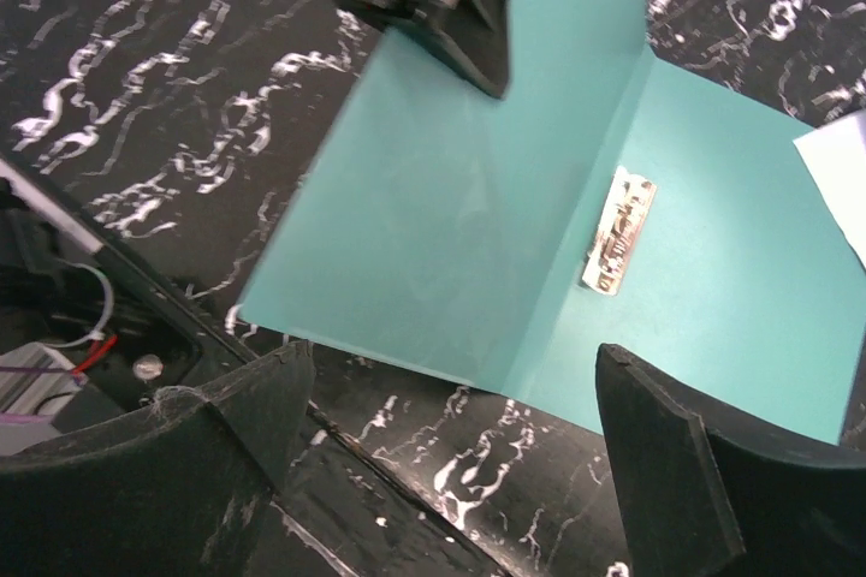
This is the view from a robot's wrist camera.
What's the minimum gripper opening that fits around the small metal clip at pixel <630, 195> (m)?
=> 0.034 meters
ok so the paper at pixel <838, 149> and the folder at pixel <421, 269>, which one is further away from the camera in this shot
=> The paper
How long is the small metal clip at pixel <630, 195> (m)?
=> 0.103 meters
